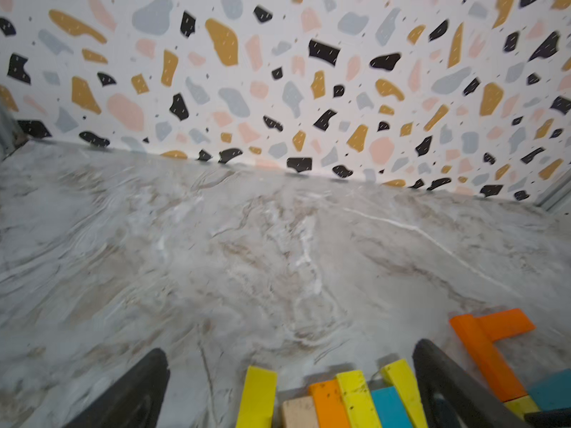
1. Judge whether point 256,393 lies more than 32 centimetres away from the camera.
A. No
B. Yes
A
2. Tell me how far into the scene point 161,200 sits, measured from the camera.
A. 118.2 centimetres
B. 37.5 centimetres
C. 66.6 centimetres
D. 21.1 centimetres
B
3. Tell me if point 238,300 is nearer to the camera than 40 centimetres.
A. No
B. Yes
B
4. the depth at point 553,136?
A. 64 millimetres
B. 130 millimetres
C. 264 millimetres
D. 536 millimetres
D
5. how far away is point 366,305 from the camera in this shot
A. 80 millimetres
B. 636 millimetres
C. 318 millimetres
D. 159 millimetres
C
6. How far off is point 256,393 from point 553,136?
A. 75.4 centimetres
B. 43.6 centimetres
A
